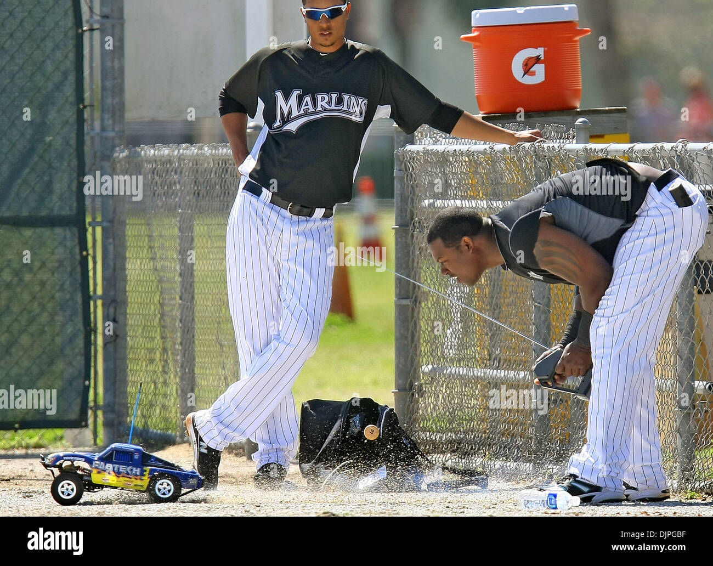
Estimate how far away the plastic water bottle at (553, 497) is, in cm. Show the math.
Endpoints: (519, 499), (580, 499)
True size ~ 22.5 cm
Apparent size = 580 - 519 = 61 px
Focal length ~ 2160 px
Distance = focal length * true size / apparent size = 2160 * 22.5 / 61 = 796.7 cm
